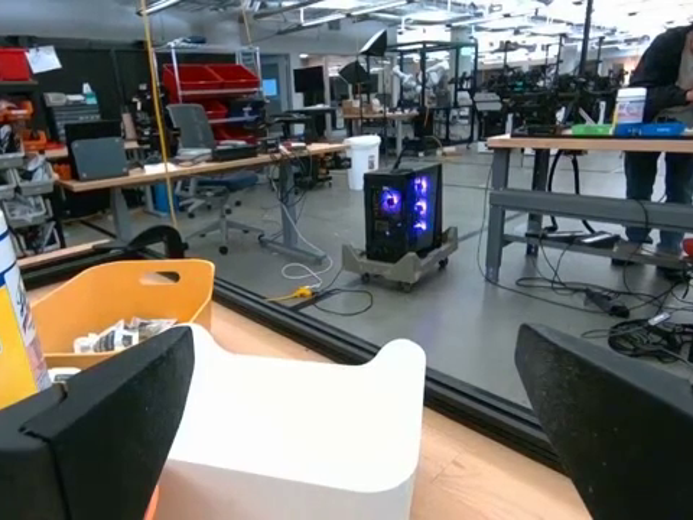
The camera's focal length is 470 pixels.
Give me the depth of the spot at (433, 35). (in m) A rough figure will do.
~5.1 m
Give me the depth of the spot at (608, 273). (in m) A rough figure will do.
~2.9 m
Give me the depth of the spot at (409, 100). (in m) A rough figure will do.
~5.2 m
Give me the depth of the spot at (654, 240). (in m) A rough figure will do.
~2.9 m
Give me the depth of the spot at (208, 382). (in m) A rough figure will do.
~0.3 m
